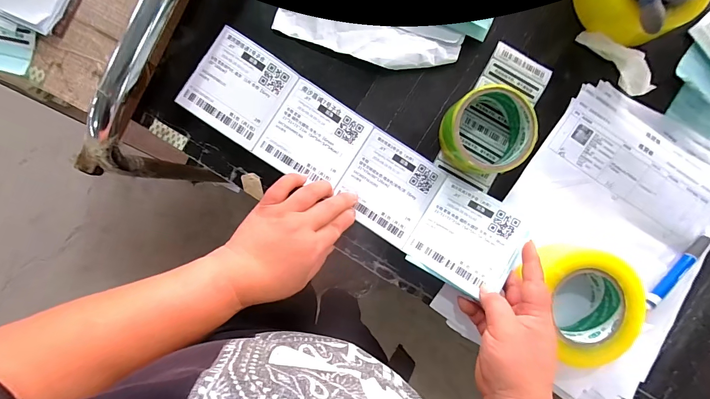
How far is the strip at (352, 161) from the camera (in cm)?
38.5
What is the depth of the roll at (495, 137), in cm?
38.0
